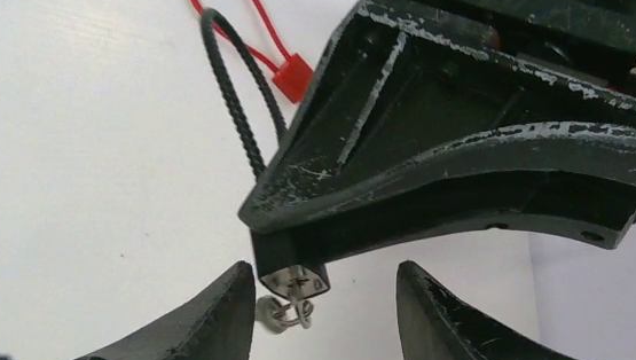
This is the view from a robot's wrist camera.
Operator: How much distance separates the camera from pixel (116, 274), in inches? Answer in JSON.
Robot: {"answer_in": 13.0}
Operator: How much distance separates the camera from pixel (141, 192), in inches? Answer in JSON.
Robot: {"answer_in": 13.9}
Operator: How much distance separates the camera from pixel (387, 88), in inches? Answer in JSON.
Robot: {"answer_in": 6.3}
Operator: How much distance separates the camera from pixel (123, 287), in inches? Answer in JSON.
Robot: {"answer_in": 13.1}
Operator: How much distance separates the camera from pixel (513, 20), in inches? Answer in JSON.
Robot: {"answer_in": 5.6}
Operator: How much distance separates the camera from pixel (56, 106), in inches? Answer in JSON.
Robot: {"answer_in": 12.9}
